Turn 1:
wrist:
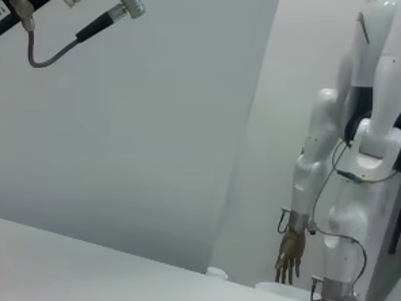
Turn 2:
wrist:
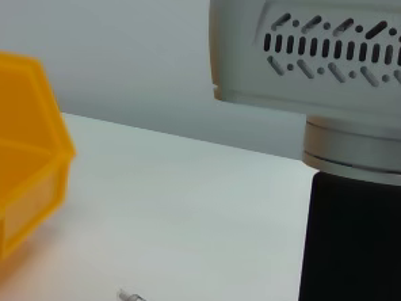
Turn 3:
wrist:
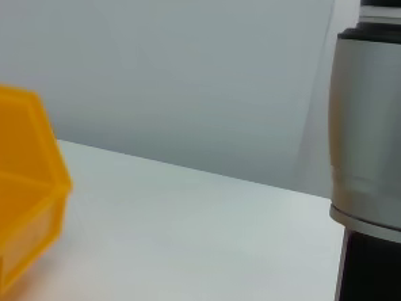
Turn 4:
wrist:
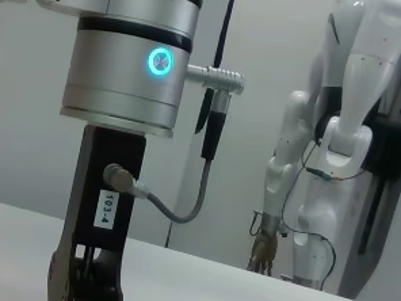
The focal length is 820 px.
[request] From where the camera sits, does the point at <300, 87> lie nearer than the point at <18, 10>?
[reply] No.
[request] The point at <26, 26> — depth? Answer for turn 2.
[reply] 0.922 m.
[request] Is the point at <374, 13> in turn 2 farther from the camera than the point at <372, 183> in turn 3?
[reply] No.
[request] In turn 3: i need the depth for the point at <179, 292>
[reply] 0.580 m.
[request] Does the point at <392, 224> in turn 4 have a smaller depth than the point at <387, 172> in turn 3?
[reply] No.
